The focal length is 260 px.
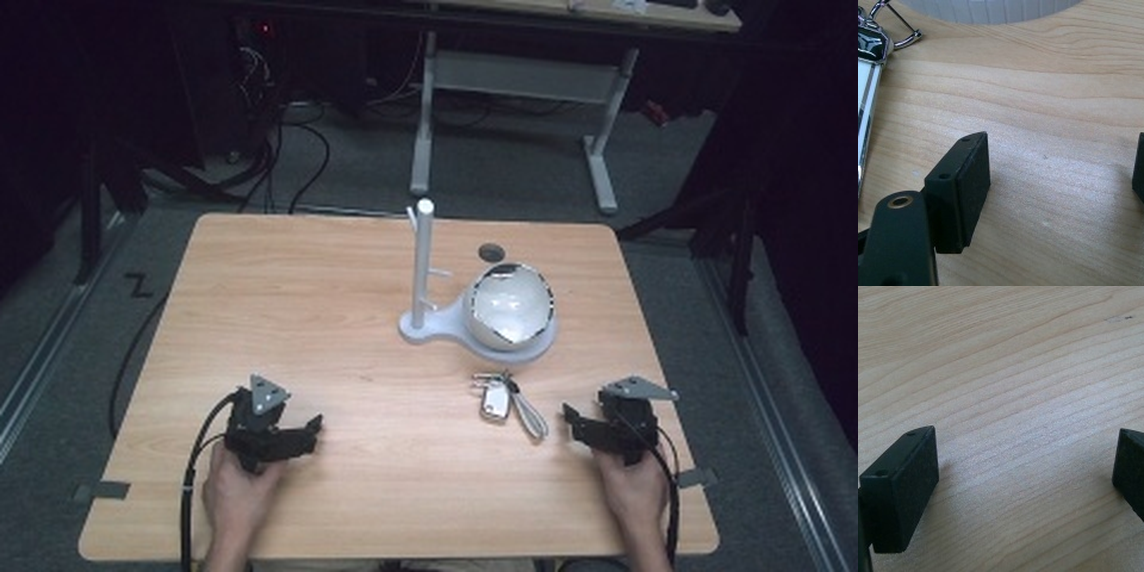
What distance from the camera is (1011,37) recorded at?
0.494ft

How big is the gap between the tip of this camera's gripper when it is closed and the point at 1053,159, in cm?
0.3

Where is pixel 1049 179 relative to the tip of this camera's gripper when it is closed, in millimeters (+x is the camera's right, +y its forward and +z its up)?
(-6, -3, -9)

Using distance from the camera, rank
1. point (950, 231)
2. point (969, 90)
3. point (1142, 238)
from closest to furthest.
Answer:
point (950, 231)
point (1142, 238)
point (969, 90)

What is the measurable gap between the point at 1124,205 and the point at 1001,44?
0.11 meters

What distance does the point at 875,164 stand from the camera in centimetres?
12.0

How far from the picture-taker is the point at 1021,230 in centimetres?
9.8

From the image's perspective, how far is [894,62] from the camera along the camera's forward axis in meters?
0.15

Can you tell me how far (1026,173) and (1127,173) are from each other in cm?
4.3

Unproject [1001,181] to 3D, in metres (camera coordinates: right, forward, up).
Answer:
(0.001, 0.109, -0.016)

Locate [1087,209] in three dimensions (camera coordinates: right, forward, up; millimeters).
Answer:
(34, 98, -26)

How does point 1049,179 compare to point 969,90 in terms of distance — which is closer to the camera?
point 1049,179

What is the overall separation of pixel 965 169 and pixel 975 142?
0.02m

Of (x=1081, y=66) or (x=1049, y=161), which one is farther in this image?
(x=1081, y=66)

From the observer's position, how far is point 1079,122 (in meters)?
0.12

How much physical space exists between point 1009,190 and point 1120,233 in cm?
4.7

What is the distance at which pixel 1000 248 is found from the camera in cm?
9.7

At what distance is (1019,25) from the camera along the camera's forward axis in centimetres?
15.5

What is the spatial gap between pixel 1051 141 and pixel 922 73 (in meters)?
0.08

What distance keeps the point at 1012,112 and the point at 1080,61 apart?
4.9 cm

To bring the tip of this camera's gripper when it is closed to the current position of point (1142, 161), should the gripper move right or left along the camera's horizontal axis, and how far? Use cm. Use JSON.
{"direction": "right", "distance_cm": 2.1}

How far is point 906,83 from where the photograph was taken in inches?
5.58

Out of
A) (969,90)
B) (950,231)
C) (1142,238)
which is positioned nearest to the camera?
(950,231)

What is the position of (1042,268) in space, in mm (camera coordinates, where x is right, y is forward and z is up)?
(15, 91, -45)

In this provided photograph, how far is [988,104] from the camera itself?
0.423 feet

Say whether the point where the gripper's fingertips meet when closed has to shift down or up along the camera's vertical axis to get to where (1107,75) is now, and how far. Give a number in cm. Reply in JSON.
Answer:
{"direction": "up", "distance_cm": 4.2}
